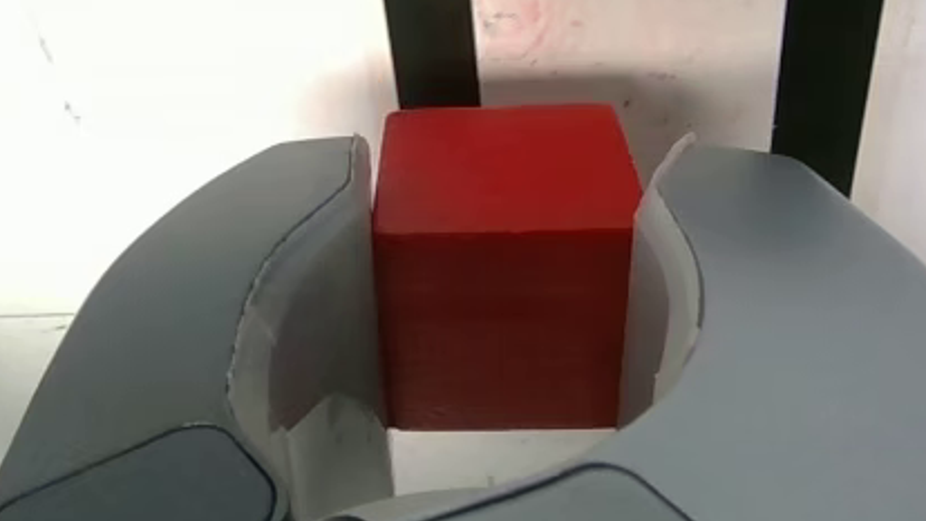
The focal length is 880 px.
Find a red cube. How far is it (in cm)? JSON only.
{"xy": [504, 204], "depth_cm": 12.3}
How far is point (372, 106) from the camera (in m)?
0.194
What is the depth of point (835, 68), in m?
0.177
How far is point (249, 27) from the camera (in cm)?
18.7
